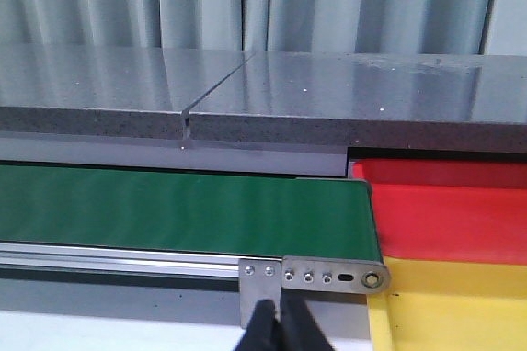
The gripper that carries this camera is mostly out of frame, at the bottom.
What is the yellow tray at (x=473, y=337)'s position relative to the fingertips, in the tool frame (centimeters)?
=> right 15.2 cm; down 15.0 cm; forward 20.6 cm
